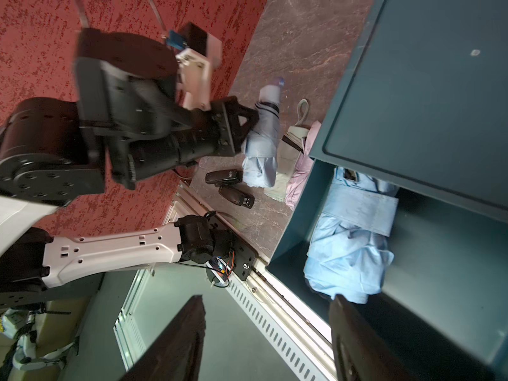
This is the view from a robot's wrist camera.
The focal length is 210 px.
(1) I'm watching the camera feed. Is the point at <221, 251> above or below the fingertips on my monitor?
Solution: above
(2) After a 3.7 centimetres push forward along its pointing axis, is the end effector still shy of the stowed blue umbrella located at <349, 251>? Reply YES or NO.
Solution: YES
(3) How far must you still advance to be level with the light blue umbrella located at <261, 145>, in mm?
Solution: 263 millimetres
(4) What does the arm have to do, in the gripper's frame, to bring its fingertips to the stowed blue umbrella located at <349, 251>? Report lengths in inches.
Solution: 3 inches right / 2 inches down / 3 inches forward
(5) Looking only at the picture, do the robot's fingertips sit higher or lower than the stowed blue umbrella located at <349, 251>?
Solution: lower
